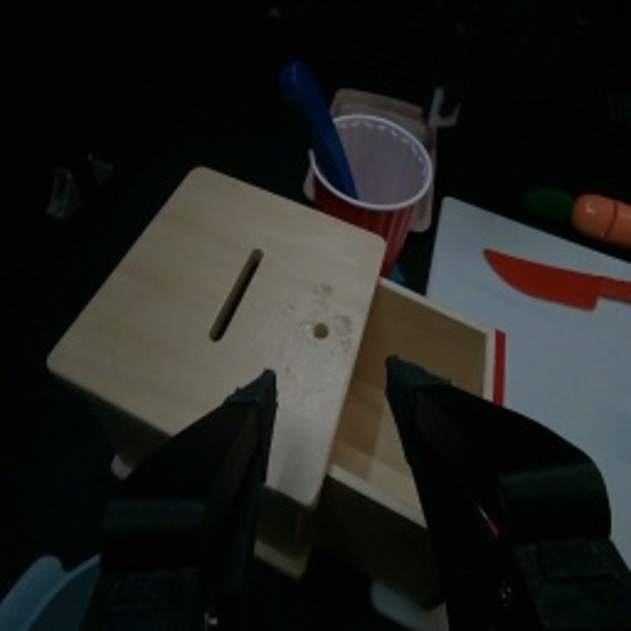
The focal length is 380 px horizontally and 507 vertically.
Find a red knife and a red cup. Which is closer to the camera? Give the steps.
Red knife: at (573, 287), depth ≈ 36.6 cm
Red cup: at (390, 168), depth ≈ 31.6 cm
Compare the depths: 31.6 < 36.6
Answer: red cup
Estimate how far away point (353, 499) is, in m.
0.177
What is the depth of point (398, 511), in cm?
16.9
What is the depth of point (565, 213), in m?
0.401
